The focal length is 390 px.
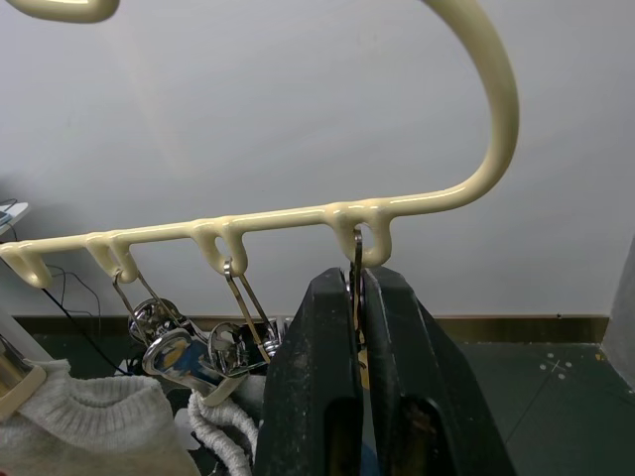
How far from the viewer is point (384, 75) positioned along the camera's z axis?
2.312 feet

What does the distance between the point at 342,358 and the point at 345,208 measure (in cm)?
4.9

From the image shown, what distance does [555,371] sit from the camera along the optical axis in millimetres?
944

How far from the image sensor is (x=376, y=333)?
0.076m

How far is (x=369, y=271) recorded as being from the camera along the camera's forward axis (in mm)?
94

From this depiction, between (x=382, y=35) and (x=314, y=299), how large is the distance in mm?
697

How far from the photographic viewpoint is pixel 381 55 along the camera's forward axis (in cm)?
68.5

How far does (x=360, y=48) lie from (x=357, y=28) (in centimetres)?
3.2

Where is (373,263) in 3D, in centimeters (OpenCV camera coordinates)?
(1.6, 0.8, 10.7)

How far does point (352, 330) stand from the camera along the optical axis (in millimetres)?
71

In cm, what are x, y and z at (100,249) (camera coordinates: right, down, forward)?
(-7.3, 0.5, 13.1)

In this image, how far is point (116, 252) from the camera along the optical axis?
12.8cm

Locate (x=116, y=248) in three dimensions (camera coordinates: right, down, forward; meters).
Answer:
(-0.066, 0.005, 0.128)

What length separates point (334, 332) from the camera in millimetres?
70

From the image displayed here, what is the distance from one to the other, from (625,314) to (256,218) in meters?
0.998

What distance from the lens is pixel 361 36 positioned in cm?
67.4
